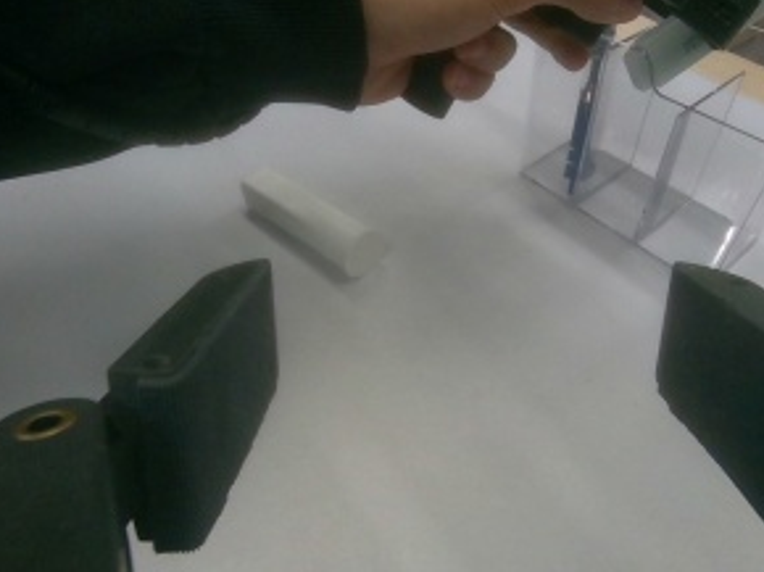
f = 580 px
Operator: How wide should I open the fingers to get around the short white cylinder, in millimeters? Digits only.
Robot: 25
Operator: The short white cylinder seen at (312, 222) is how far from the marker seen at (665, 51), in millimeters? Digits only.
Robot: 185
